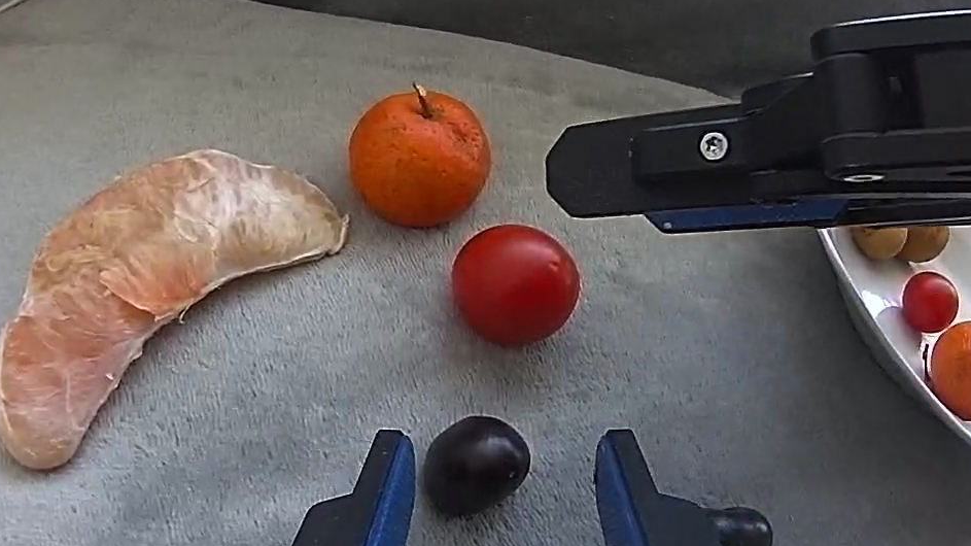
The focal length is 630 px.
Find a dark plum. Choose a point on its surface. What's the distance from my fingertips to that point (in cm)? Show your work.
Where the fingertips would meet: at (504, 451), depth ≈ 13.1 cm
Dark plum: at (477, 464), depth ≈ 12.9 cm
Forward = object depth - fingertip depth = 12.9 - 13.1 = -0.2 cm
Right of the fingertips ≈ -0.6 cm
Down from the fingertips ≈ 0.2 cm
Distance = √(forward² + right² + down²) = √((-0.2)² + (-0.6)² + 0.2²) = 0.7 cm
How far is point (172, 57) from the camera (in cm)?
19.9
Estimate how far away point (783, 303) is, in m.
0.208
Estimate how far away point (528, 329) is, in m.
0.157
